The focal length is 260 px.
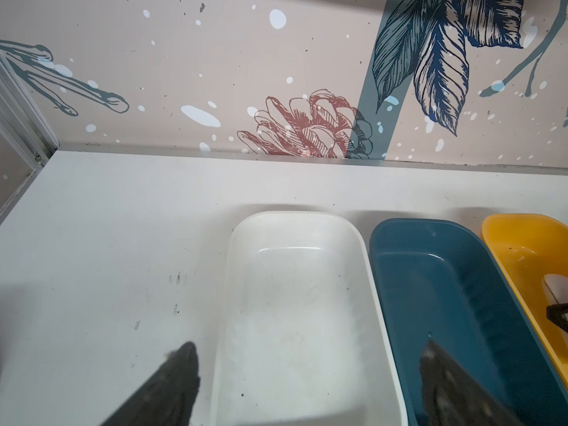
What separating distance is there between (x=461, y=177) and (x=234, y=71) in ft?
1.546

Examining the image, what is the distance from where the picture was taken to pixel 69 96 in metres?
0.442

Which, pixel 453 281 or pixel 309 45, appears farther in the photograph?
pixel 309 45

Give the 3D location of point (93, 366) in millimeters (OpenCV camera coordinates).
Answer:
(-191, 145, 287)

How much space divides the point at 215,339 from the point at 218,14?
1.293 ft

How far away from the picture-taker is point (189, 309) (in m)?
0.323

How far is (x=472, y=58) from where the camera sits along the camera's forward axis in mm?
403

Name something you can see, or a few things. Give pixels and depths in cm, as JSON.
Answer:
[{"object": "white box", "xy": [291, 284], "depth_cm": 34.4}]

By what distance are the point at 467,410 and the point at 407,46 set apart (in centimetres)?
46.6

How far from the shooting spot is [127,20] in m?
0.366

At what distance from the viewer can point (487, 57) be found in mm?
400

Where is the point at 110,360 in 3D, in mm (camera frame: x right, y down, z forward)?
(-177, 142, 290)

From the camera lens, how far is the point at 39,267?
344mm

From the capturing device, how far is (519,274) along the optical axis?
0.373 metres

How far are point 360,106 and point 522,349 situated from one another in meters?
0.397

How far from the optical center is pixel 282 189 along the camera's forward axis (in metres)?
0.445

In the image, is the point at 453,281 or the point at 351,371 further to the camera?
the point at 453,281

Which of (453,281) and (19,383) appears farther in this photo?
(453,281)
